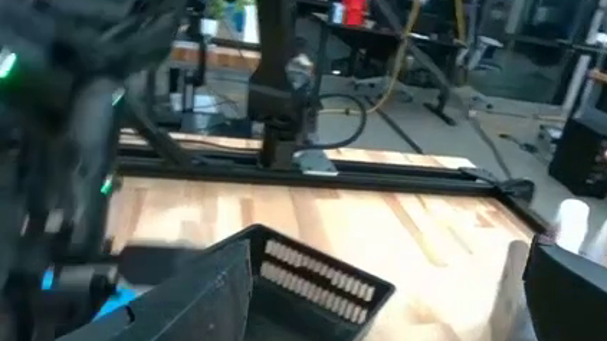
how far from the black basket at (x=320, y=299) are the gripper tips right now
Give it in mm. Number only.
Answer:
337
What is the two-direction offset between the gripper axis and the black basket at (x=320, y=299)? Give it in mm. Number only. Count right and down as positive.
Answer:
(-40, 193)
